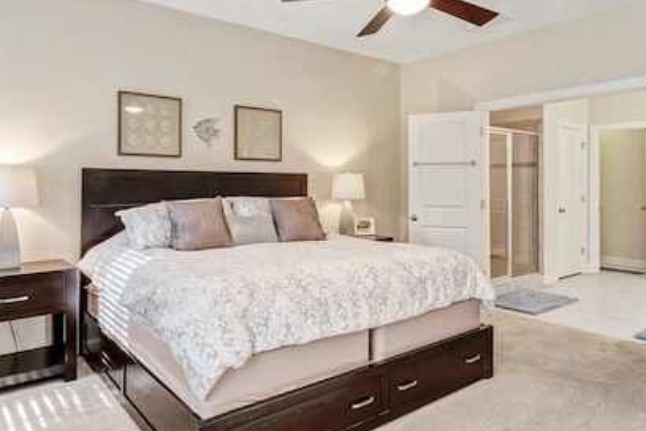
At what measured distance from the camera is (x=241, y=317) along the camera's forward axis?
6.83 ft

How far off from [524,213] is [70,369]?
17.2 feet

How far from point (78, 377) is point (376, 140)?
3855 mm

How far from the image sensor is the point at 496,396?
2.94m

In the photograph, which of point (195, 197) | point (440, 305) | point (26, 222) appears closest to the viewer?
point (440, 305)

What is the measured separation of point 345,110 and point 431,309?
3.05m

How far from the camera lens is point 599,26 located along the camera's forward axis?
4024mm

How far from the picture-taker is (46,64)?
3436 millimetres

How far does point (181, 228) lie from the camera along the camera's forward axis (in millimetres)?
3229

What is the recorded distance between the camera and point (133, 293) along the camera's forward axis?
2538 mm

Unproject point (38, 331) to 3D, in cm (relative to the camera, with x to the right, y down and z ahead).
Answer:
(-208, 84, 356)

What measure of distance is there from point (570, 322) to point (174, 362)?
3787mm

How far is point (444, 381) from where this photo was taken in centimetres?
292

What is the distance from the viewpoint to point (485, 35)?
15.5ft

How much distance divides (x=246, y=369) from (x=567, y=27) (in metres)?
4.11

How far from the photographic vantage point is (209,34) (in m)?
4.20

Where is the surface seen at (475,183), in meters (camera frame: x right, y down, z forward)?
(1.59, -0.35, 4.92)

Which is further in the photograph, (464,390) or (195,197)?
(195,197)

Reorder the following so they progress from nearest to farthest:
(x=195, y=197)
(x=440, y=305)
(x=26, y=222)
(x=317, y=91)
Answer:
(x=440, y=305), (x=26, y=222), (x=195, y=197), (x=317, y=91)

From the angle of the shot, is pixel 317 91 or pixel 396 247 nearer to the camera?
pixel 396 247

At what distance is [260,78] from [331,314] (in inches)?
115

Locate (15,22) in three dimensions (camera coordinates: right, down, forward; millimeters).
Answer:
(-2174, -1365, 3290)
